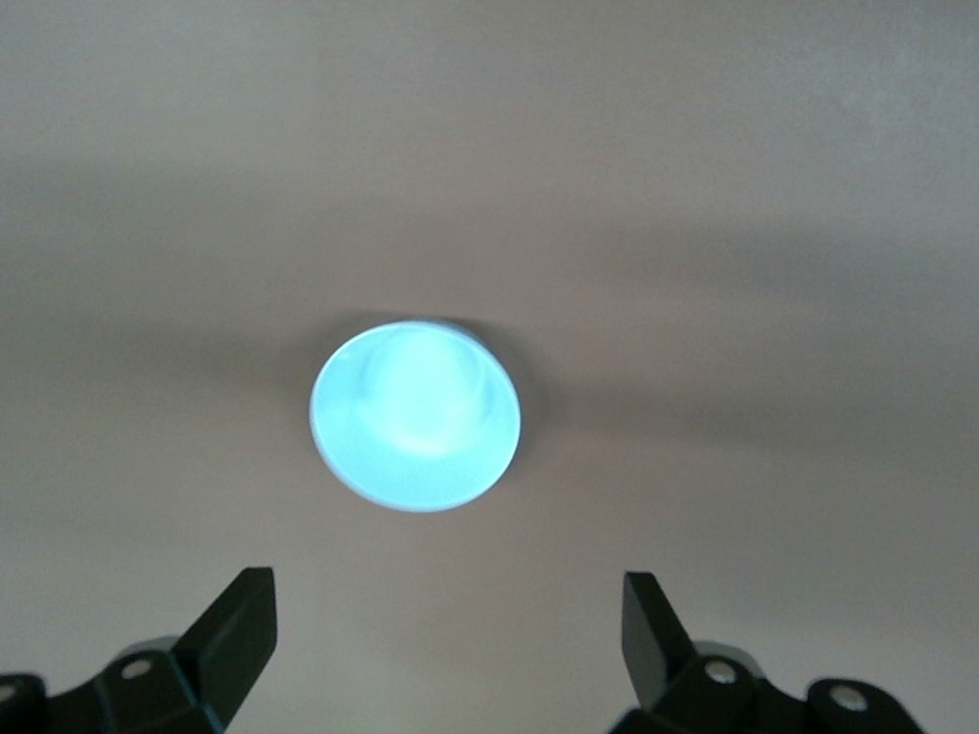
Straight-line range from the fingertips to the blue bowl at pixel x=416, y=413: 224 mm.
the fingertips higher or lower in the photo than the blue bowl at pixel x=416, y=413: Lower.
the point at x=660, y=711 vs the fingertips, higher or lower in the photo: Lower.
